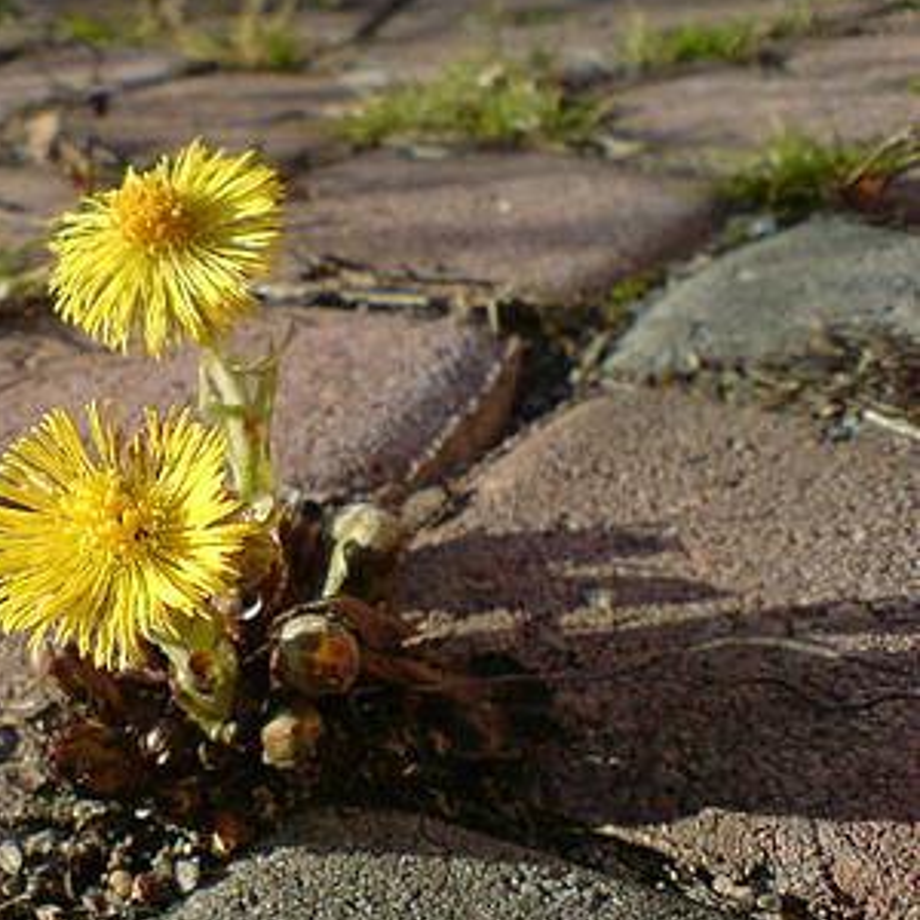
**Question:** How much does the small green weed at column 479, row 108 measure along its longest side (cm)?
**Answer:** 6 cm

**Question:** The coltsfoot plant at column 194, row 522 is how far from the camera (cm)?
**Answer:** 31 cm

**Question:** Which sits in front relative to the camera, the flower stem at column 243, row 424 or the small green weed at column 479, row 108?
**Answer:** The flower stem

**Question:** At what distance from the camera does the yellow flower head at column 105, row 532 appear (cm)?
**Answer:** 31 cm

